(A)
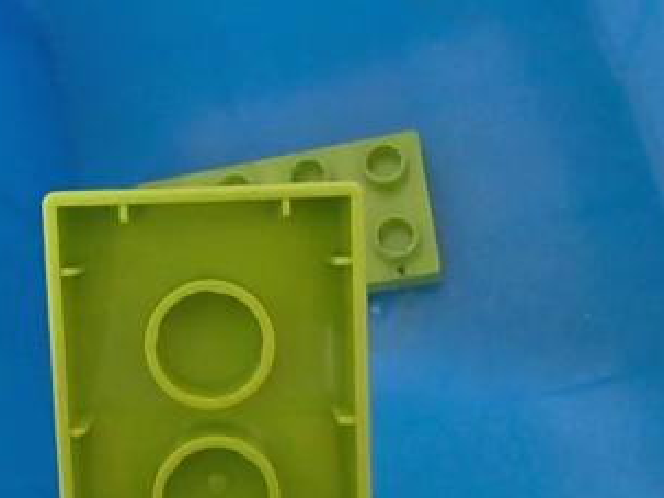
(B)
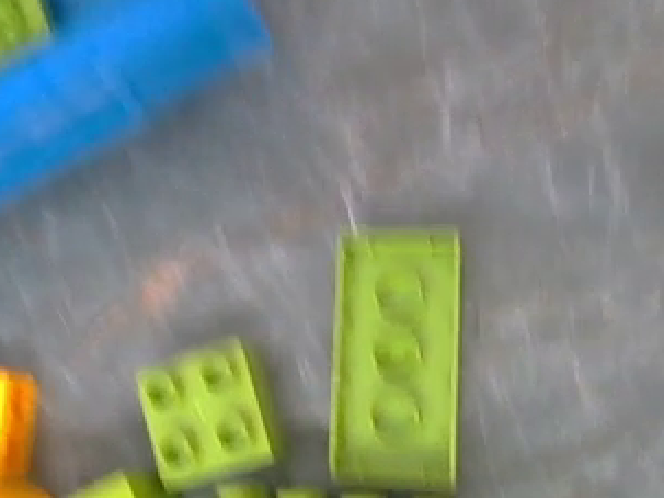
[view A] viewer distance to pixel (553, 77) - 19.4 cm.
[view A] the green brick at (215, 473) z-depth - 8.7 cm.
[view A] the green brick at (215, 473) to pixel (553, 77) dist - 13.6 cm.
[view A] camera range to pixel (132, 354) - 8.6 cm.
